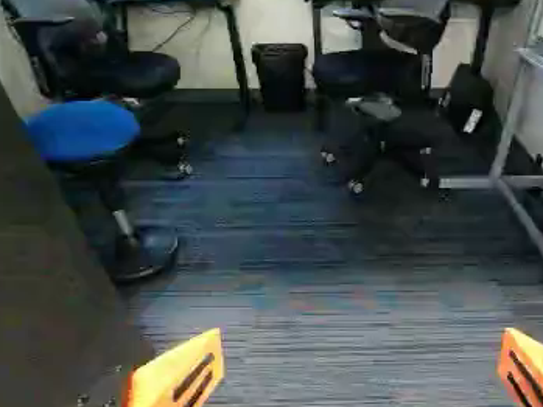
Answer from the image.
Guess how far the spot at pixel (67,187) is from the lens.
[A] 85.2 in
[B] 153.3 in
[A] 85.2 in
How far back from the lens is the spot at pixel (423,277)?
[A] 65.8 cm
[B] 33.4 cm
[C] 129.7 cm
[C] 129.7 cm
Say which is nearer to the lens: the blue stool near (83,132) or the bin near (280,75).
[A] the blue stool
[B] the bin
[A] the blue stool
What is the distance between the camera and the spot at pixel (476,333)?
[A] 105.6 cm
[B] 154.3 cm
[A] 105.6 cm
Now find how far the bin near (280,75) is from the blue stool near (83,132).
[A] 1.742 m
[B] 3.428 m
[A] 1.742 m
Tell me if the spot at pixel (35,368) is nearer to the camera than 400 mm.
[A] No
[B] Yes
[A] No
